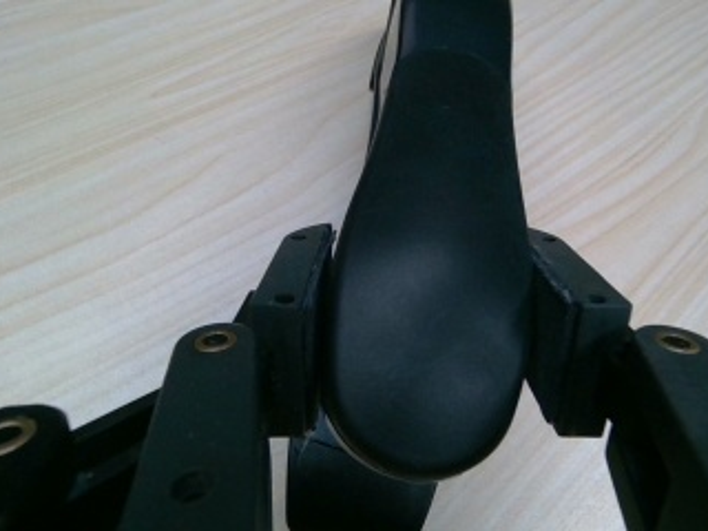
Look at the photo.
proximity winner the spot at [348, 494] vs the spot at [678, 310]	spot at [348, 494]
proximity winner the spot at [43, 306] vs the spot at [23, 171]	spot at [43, 306]
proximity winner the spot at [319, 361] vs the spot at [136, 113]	spot at [319, 361]
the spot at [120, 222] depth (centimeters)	19.0
